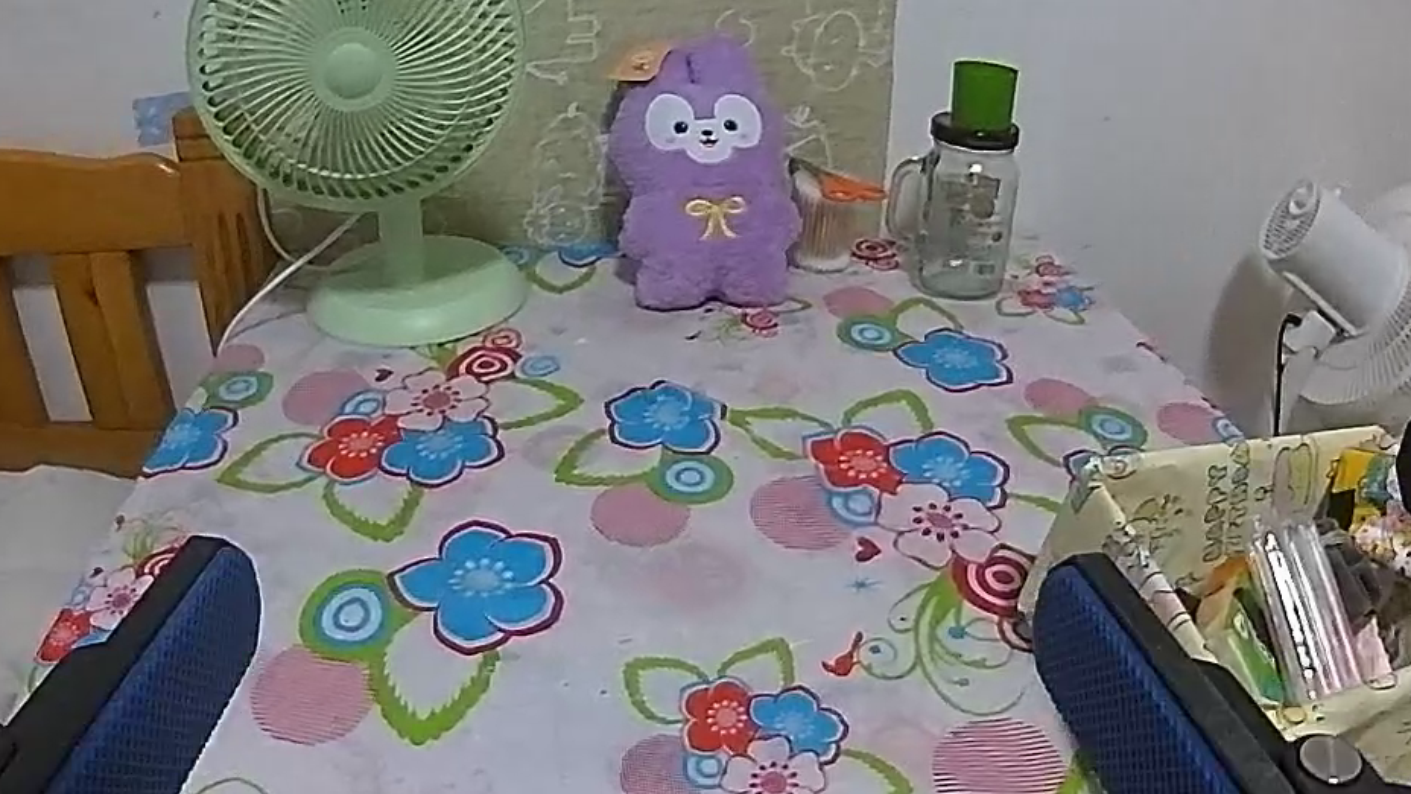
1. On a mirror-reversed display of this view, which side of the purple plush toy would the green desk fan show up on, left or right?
right
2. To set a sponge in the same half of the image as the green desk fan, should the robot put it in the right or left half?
left
